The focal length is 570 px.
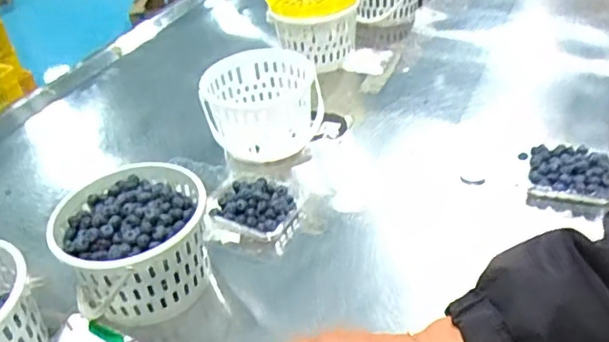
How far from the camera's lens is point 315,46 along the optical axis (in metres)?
1.14

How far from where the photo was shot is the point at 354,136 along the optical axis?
1008 mm

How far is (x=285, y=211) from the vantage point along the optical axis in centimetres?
79.2

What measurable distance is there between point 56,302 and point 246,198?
0.30 meters

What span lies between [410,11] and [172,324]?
98.8 cm

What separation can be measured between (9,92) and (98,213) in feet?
6.48

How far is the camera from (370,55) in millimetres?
1210

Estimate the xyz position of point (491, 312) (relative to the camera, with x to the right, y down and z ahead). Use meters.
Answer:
(0.129, 0.097, 0.388)

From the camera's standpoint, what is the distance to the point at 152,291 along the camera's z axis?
2.142 ft

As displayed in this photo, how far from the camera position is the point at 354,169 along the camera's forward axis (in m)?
1.05

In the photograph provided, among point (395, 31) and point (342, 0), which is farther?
point (395, 31)

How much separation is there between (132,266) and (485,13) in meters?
1.18

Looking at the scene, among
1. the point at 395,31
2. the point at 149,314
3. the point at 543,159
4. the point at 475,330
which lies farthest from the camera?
the point at 395,31

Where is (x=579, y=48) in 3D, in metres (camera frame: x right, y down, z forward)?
(0.622, -0.277, 1.276)

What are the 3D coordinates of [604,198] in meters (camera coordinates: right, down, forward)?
(0.410, 0.037, 0.772)

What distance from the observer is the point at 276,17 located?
973mm

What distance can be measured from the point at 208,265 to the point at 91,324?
5.97 inches

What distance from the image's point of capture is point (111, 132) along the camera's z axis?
1689 mm

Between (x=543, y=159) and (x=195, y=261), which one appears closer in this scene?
(x=195, y=261)

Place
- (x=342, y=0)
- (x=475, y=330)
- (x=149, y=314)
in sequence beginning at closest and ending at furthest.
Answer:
(x=475, y=330)
(x=149, y=314)
(x=342, y=0)

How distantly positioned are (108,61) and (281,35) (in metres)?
0.57

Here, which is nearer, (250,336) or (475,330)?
(475,330)

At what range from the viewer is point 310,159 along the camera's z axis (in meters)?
0.96
